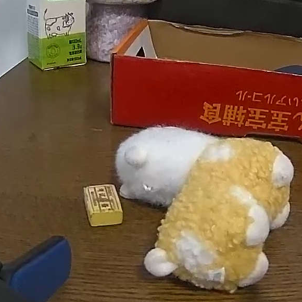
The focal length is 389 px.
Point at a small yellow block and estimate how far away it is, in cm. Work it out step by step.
Location: (103, 211)
Edge pixels: (85, 207), (121, 203)
Size in pixels = sqrt((121 - 85)^2 + (207 - 203)^2) = 36 px
Actual size: about 2.3 cm
Distance from the camera = focal length * actual size / size in pixels = 389 * 2.3 / 36 = 24.9 cm
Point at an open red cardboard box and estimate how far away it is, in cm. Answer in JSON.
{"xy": [265, 112], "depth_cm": 36.3}
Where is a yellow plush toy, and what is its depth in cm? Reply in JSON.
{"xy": [229, 213], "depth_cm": 18.5}
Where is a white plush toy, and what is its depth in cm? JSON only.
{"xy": [159, 169], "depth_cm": 24.1}
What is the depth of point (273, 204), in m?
0.212
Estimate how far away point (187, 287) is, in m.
0.203
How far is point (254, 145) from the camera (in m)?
0.231
